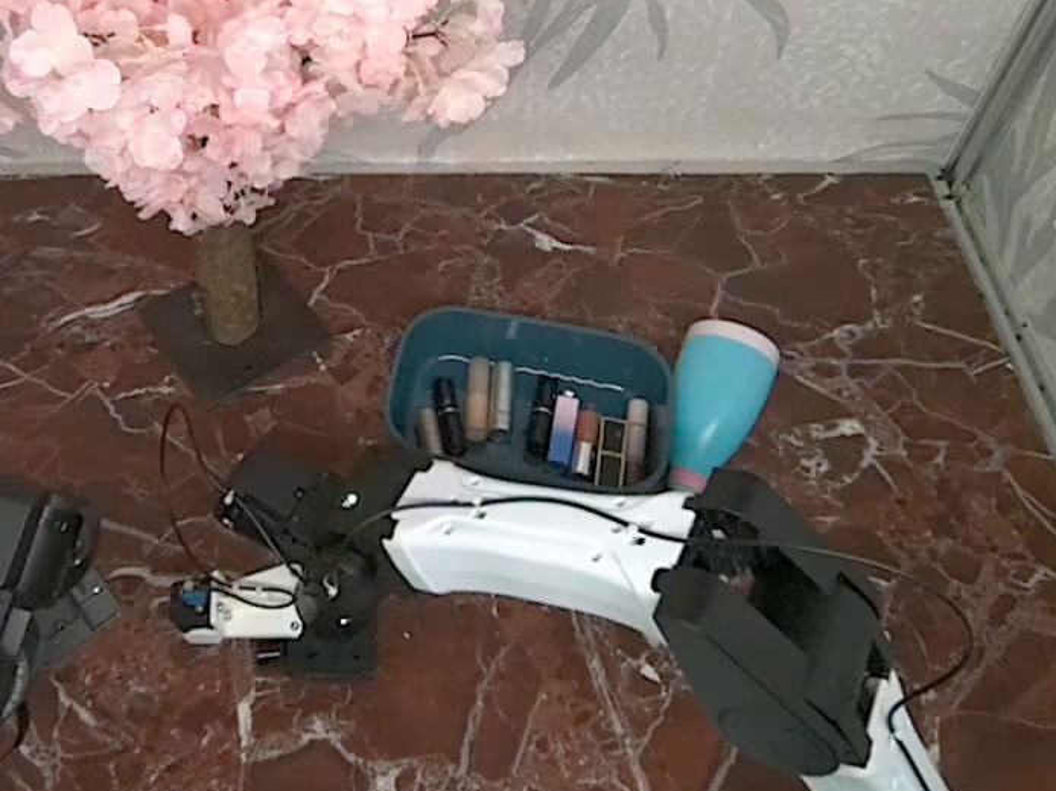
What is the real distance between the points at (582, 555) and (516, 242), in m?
0.633
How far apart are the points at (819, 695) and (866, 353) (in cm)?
63.3
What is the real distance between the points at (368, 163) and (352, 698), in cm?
60.2
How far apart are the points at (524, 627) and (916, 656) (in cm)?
31.3
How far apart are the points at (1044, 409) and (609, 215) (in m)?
0.456
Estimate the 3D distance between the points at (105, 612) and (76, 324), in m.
0.453
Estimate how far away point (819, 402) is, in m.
1.049
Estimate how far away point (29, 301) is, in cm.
112.7
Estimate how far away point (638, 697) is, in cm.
87.4
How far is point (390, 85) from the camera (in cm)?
76.1
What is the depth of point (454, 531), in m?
0.620
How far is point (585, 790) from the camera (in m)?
0.827
